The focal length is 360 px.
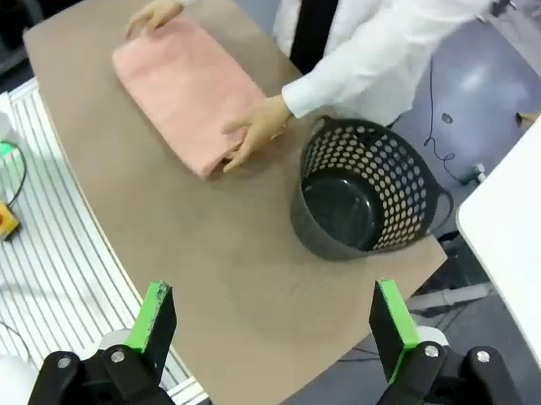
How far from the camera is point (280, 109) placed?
647 mm

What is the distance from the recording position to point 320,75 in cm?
61.1

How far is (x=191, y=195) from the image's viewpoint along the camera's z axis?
718 mm

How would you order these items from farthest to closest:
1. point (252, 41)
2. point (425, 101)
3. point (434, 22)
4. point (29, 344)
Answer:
point (425, 101) > point (252, 41) > point (29, 344) > point (434, 22)

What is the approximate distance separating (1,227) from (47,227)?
127mm

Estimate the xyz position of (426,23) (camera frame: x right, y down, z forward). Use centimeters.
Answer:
(27.5, -31.1, 52.2)

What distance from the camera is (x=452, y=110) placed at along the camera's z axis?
2045 millimetres

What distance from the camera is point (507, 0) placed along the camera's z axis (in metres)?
2.428

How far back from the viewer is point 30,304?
2.331 ft

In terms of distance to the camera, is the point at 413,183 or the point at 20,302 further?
the point at 20,302

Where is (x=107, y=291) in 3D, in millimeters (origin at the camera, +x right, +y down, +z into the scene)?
(-382, 212, 756)

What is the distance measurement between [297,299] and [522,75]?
117.77 inches

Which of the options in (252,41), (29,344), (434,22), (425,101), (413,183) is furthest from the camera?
(425,101)

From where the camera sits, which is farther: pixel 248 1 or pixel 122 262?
pixel 248 1

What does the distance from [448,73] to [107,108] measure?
2.254 metres

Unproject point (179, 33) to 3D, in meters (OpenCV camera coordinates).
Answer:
(-0.220, -0.411, 0.776)

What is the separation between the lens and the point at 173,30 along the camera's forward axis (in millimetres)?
775

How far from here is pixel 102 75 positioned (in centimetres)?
78.3

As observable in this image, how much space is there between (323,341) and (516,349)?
5.816ft

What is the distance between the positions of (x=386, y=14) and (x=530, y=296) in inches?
31.79

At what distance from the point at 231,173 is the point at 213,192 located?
0.058m

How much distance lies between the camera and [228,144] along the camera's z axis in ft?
2.341

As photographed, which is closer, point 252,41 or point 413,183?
point 413,183
